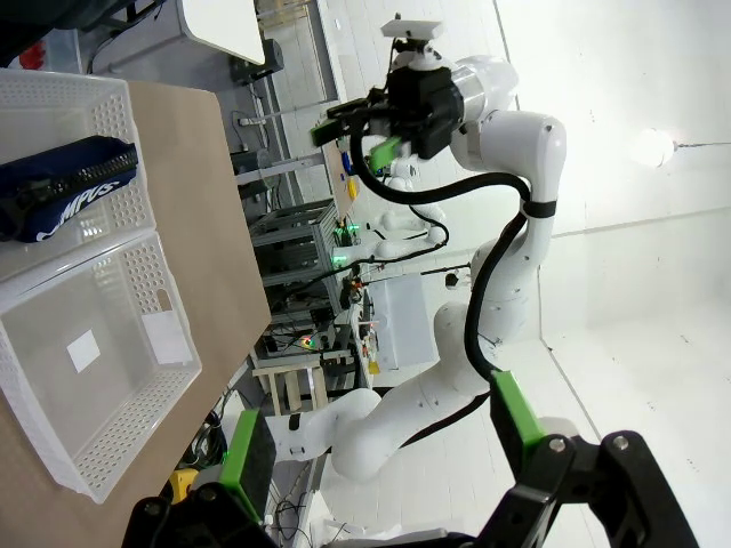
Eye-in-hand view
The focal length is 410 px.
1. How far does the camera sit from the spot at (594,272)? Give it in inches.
Approx. 134.7 inches
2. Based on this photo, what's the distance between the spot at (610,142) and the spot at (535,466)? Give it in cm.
Approx. 394.2 centimeters
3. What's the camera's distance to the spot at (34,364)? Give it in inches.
Approx. 14.3 inches
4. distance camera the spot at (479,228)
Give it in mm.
Approx. 3449 millimeters
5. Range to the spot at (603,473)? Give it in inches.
Approx. 3.3 inches
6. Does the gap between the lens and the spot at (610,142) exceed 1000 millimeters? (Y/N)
Y
